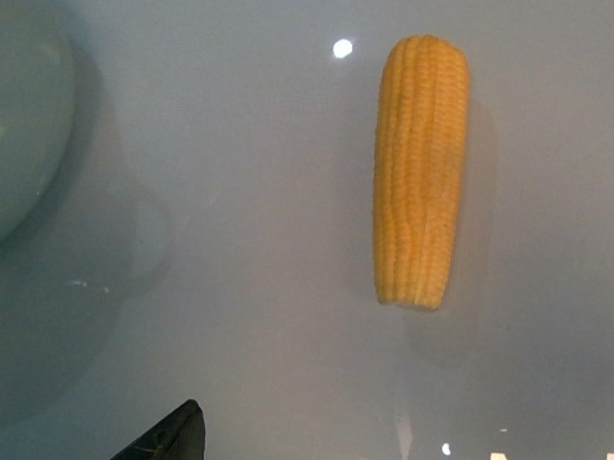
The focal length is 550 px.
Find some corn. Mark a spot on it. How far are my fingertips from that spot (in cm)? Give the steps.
Where the fingertips would meet: pixel (429, 424), depth ~ 10.0 cm
Corn: pixel (423, 92), depth ~ 27.4 cm
Forward = object depth - fingertip depth = 27.4 - 10.0 = 17.4 cm
Right of the fingertips ~ 1.1 cm
Down from the fingertips ~ -12.6 cm
Straight-line distance = sqrt(forward**2 + right**2 + down**2) = sqrt(17.4**2 + 1.1**2 + (-12.6)**2) = 21.5 cm
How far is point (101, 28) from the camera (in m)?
0.427
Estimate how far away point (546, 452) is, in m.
0.304
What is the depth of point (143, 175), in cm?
39.4
